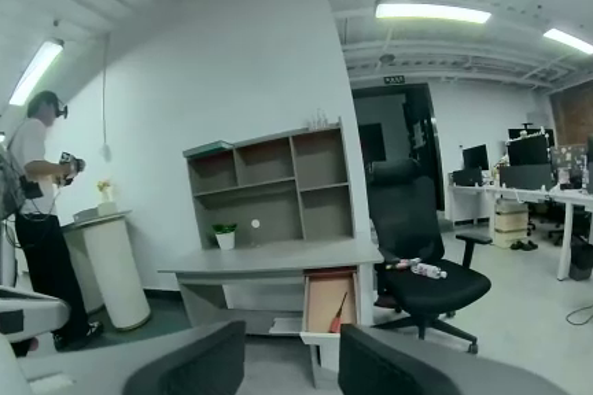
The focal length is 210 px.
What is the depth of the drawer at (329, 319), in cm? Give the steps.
True span ~ 20.3 cm
Edges: (303, 317), (355, 321)
Span in the image = sqrt((355 - 303)**2 + (321 - 317)**2) = 52 px
Depth = focal length * true span / span in the image = 210 * 20.3 / 52 = 82.0 cm
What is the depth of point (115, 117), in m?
1.42
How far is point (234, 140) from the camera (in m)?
1.24
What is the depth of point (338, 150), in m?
1.14
